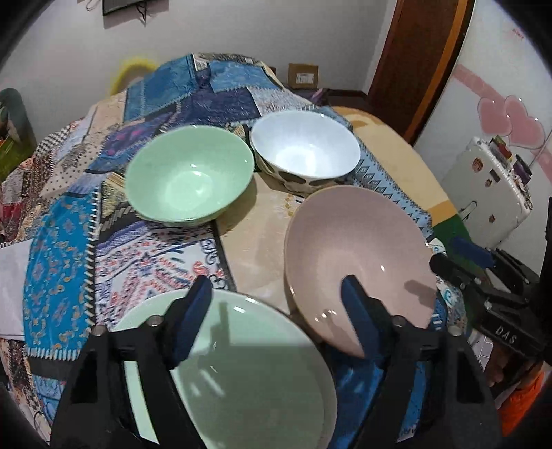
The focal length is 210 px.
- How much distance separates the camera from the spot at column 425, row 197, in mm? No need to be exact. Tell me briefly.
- 261 mm or so.
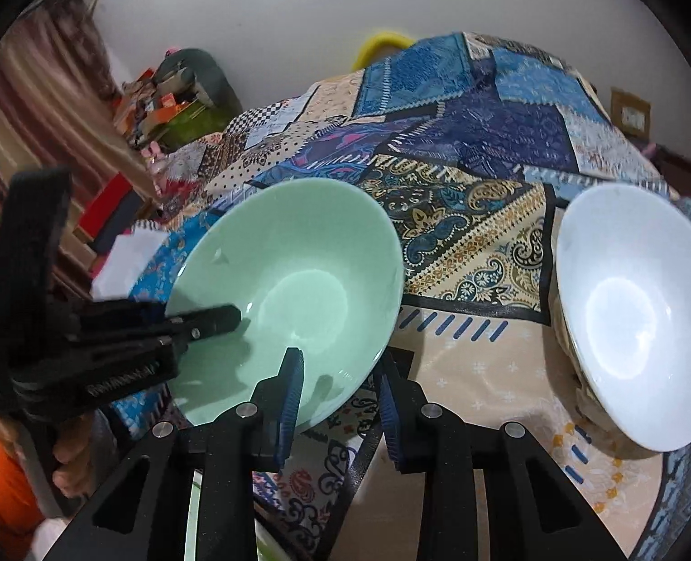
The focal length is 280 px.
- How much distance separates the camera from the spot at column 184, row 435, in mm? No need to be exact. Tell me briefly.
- 63 mm or so.
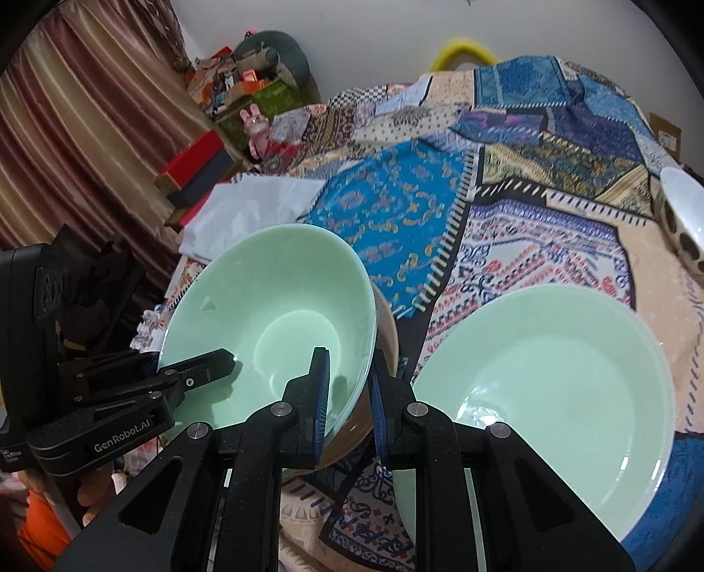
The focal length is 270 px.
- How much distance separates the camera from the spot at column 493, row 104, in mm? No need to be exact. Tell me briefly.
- 460 mm or so.
